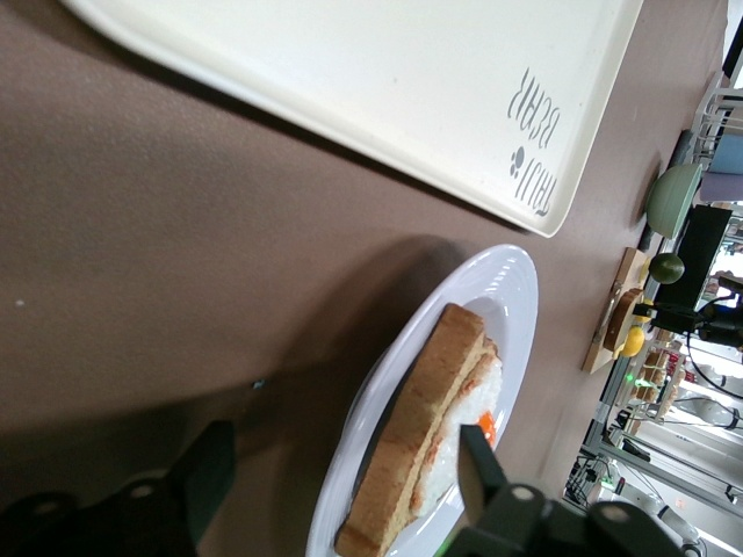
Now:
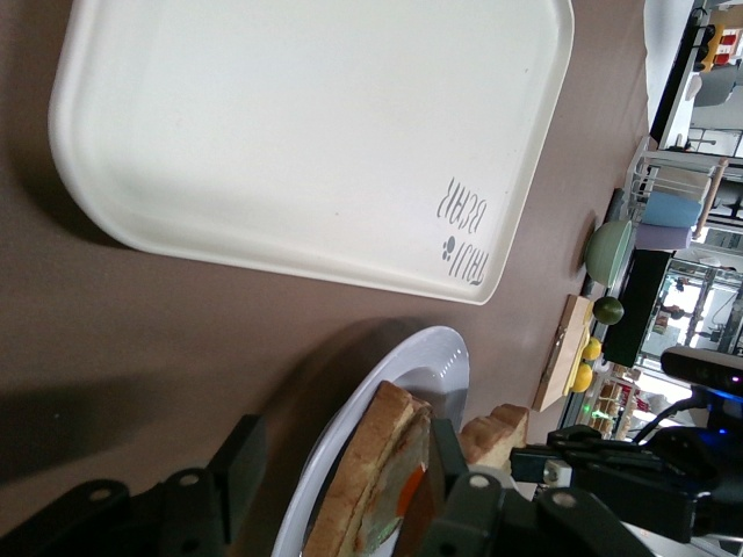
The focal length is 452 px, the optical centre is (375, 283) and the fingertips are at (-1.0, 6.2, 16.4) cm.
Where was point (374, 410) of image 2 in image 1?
[439, 338]
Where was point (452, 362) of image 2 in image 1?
[520, 293]
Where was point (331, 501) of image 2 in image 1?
[386, 448]
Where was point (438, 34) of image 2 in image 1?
out of view
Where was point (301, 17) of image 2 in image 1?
out of view
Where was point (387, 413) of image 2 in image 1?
[455, 342]
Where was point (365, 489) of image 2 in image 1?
[426, 433]
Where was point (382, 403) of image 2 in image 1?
[449, 330]
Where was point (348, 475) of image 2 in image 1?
[407, 416]
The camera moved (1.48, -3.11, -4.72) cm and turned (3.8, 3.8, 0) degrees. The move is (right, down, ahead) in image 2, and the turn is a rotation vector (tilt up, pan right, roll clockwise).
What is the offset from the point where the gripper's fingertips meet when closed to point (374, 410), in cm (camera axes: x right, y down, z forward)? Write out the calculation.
Same point in image 1: (439, 338)
Lens distortion: small
With the camera's turn undone = (439, 338) rotated by (-3.8, -3.8, 0) degrees = (409, 368)
Shift in y = 368 − 410 = -42 px
Pixels from centre = 368 − 283 = 85 px
Depth = (focal length × move down − pixels from centre × move ahead) / shift = (452 × (-3.11) − 85 × (-4.72)) / (-42) = (-1405.72 − (-401.2)) / (-42) = -1004.52 / (-42) = 23.9 cm
Right of the camera = (x − centre x) × depth / focal length = (374 − 375) × 23.9 / 452 = -0.1 cm
Down from the camera = (y − centre y) × depth / focal length = (410 − 283) × 23.9 / 452 = 6.7 cm
Offset = (right, down, depth) − fingertips = (-0.1, 6.7, 23.9) − (-1.0, 6.2, 16.4) = (0.9, 0.5, 7.5) cm
Between the fingers? no
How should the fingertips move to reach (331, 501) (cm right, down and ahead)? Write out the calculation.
Same point in image 1: (386, 448)
Lens distortion: small
With the camera's turn undone = (386, 448) rotated by (-3.8, -3.8, 0) degrees = (356, 483)
Shift in x = 356 − 331 = 25 px
Pixels from centre = 356 − 375 = -19 px
Depth = (focal length × move right − pixels from centre × move ahead) / shift = (452 × 1.48 − (-19) × (-4.72)) / 25 = (668.96 − 89.68) / 25 = 579.28 / 25 = 23.2 cm
Right of the camera = (x − centre x) × depth / focal length = (331 − 375) × 23.2 / 452 = -2.3 cm
Down from the camera = (y − centre y) × depth / focal length = (501 − 283) × 23.2 / 452 = 11.2 cm
Offset = (right, down, depth) − fingertips = (-2.3, 11.2, 23.2) − (-1.0, 6.2, 16.4) = (-1.3, 5.0, 6.8) cm
Between the fingers? no
